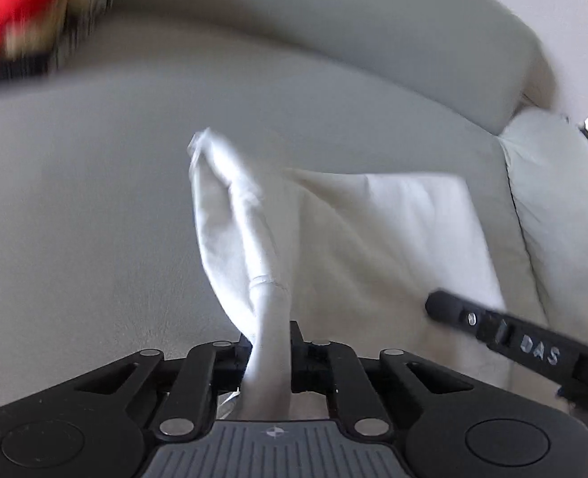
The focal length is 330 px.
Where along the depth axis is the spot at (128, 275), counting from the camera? 18.6 cm
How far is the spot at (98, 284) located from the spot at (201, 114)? 19.3 cm
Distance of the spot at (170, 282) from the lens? 19.2 cm
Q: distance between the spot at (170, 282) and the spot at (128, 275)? 2.8 cm
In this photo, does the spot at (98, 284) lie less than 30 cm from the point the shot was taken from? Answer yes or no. yes
